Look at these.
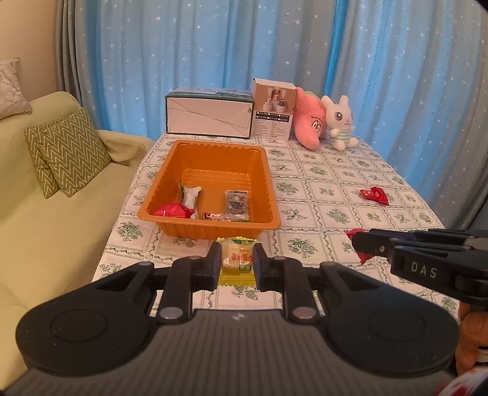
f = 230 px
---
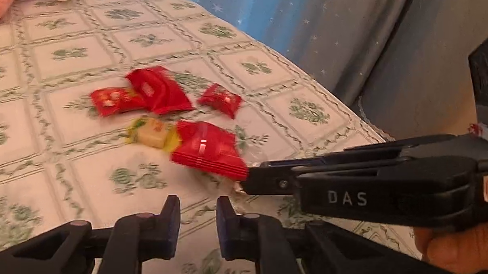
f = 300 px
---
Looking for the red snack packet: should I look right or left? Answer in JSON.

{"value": "left"}

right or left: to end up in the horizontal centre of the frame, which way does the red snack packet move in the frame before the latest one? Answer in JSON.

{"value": "left"}

